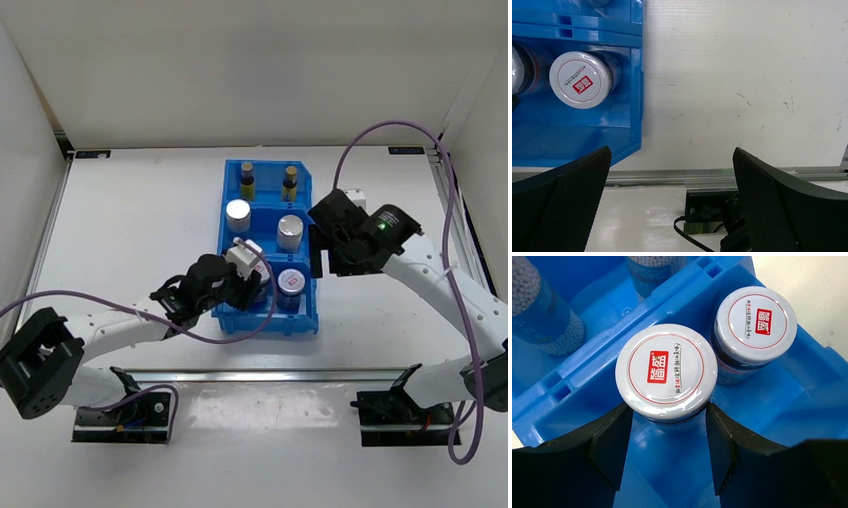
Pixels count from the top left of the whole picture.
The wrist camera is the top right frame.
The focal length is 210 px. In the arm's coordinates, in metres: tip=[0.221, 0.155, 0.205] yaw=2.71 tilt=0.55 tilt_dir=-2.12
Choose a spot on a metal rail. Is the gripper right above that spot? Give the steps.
Metal rail: at (722, 175)
Spot straight below the gripper: (667, 98)
Error right in the picture: about 0.104 m
Error up in the picture: about -0.154 m
Picture right, in the arm's axes = (cos(yaw), sin(yaw)) = (cos(2.71), sin(2.71)) = (-0.908, 0.418)
Picture up, in the arm's axes = (-sin(yaw), cos(yaw)) = (-0.418, -0.908)
Move = error right * picture right + error up * picture up = 0.104 * (-0.908, 0.418) + (-0.154) * (-0.418, -0.908) = (-0.030, 0.183) m
Target = tip + move = (0.221, 0.155) + (-0.030, 0.183) = (0.191, 0.338) m
Distance to move = sqrt((-0.030)^2 + 0.183^2) = 0.185 m
Lined up (within 0.02 m)? 0.185 >= 0.02, so no
